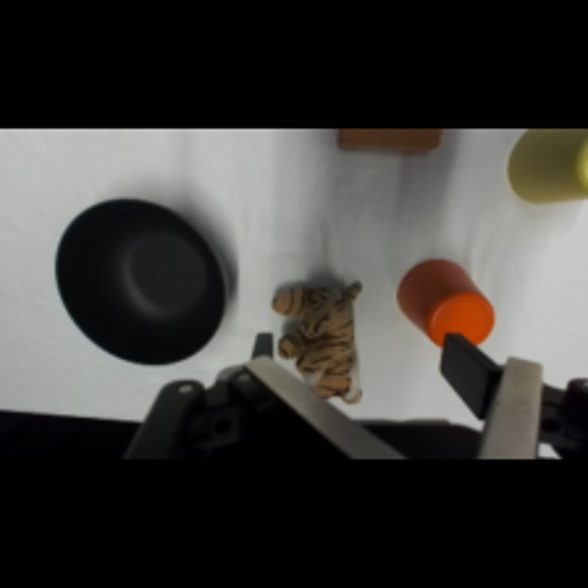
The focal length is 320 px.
If I'm looking through this camera, how far away is the yellow cup at (552,164), in cm?
Answer: 25.5
Calculate the distance from the point at (402,195) to the orange cup at (444,303). (in cm)
Answer: 12.3
Is the camera closer to the orange cup at (444,303) than to the point at (534,329)? True or false?
Answer: True
From the camera, how far is the point at (402,153), in cm?
Answer: 31.2
Depth reading at the point at (402,195), in cm?
Answer: 32.5
